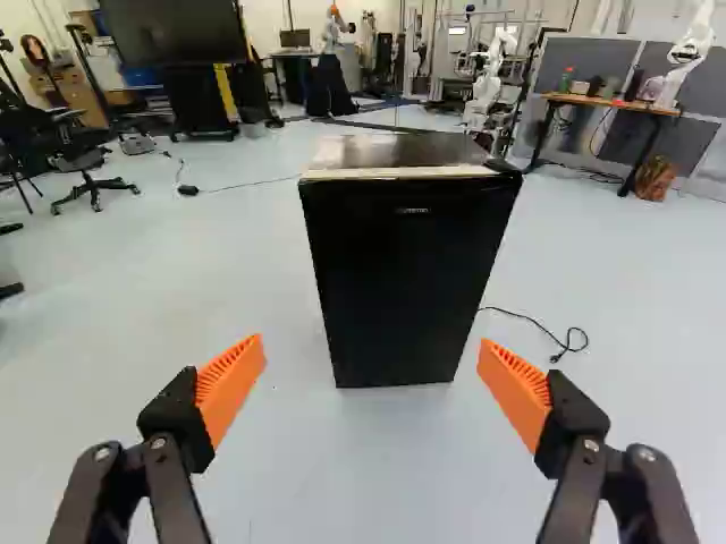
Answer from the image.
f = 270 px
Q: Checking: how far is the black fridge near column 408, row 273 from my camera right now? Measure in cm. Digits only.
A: 71.1
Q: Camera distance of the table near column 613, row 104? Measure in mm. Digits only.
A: 2271
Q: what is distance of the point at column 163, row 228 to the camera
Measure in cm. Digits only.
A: 206.0
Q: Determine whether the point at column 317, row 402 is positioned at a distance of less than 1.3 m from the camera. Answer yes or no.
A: yes
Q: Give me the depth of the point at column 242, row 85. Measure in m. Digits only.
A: 4.062
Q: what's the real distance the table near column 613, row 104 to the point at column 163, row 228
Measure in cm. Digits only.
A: 385.6
